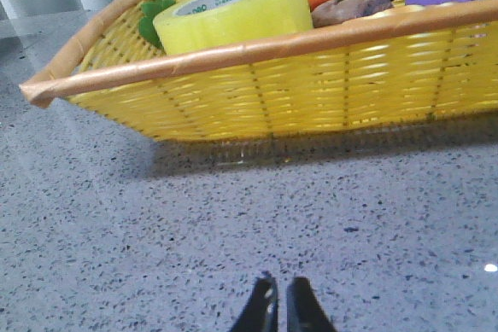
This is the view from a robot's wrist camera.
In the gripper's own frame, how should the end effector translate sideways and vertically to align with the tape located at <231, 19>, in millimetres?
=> left by 26 mm / up by 81 mm
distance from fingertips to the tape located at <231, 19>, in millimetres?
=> 206 mm
